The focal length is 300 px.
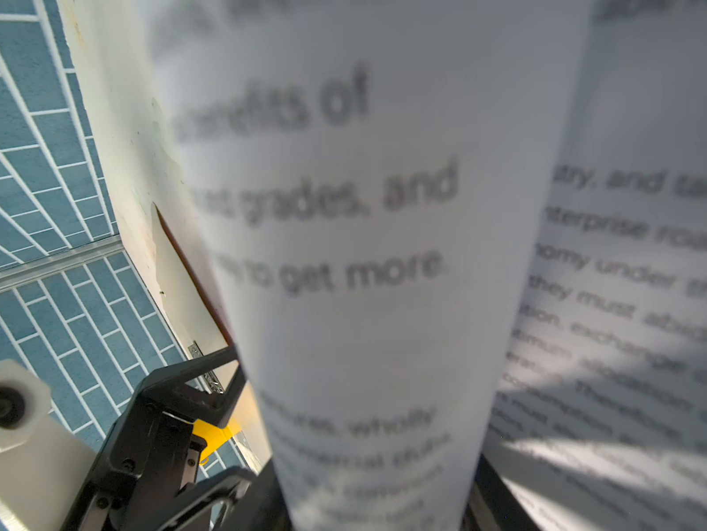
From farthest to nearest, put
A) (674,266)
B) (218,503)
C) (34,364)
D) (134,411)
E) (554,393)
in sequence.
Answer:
(34,364), (134,411), (218,503), (554,393), (674,266)

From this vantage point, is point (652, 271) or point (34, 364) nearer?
point (652, 271)

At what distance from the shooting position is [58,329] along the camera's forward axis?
28.29 inches

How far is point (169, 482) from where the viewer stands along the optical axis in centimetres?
17.3

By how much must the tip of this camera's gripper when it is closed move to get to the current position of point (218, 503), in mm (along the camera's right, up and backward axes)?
(-59, -36, -27)

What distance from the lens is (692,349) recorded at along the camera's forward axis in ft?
0.137

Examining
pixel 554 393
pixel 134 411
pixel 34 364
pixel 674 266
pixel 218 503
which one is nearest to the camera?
pixel 674 266

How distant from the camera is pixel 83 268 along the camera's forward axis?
76.7 cm

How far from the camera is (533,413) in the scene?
6.7 centimetres

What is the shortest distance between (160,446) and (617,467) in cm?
22.3

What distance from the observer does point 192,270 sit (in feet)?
0.925

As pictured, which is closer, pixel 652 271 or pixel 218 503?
pixel 652 271

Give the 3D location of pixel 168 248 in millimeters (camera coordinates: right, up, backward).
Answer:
(-186, 16, -313)

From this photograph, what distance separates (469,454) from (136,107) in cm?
26.1

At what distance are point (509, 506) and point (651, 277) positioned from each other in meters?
0.052

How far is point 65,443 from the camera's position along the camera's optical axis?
0.513 feet

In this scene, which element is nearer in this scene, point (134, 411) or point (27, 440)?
point (27, 440)

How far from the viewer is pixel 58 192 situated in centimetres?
53.0

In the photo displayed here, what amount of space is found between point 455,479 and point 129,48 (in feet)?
0.779

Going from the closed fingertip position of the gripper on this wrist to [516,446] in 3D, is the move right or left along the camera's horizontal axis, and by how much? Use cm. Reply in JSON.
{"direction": "right", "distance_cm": 3.8}

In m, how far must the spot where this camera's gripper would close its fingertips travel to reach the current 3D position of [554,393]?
0.057

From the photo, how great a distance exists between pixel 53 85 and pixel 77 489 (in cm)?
39.7

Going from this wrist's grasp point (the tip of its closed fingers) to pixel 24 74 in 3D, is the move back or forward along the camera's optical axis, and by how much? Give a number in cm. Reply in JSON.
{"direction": "forward", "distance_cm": 23.5}

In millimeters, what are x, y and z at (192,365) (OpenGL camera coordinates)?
(-102, -60, -194)

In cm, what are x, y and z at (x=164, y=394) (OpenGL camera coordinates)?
(-12.1, -7.8, -19.5)

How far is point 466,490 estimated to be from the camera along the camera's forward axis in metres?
0.066

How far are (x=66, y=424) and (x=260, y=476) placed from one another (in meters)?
0.913
